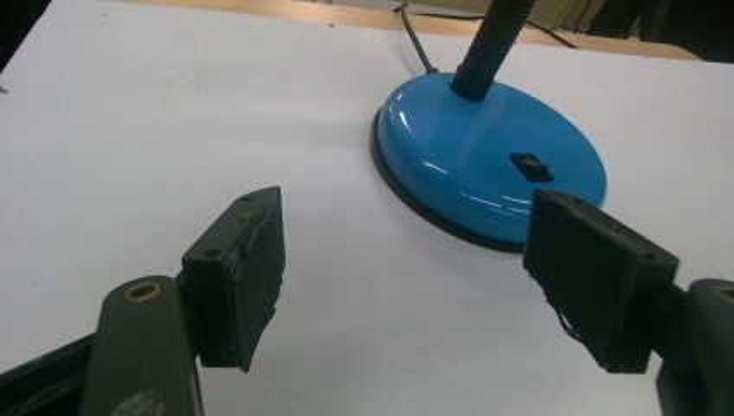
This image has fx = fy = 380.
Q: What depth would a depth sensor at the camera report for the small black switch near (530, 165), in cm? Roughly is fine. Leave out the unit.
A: 20
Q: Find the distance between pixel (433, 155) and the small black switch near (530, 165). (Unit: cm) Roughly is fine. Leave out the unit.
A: 5
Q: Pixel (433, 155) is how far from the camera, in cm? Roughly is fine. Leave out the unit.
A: 19
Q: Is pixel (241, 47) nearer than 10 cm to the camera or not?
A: No.
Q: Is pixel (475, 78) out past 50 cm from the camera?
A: No.
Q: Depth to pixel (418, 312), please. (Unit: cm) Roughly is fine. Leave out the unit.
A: 15
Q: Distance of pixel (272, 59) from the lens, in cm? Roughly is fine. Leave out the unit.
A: 27
